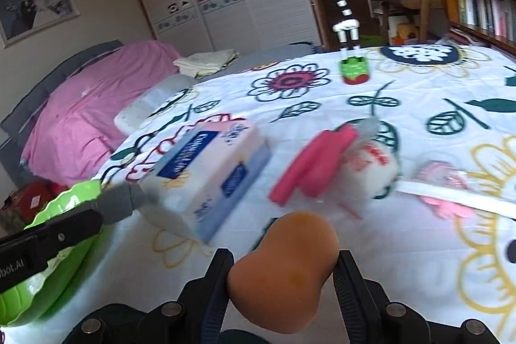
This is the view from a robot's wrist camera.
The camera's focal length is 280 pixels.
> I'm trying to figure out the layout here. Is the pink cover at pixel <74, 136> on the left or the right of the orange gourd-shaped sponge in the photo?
Left
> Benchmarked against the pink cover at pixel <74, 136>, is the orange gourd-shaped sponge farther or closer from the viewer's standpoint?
Closer
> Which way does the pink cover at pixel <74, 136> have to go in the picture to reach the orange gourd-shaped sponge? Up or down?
Down
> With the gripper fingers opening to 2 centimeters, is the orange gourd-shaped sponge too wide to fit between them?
Yes
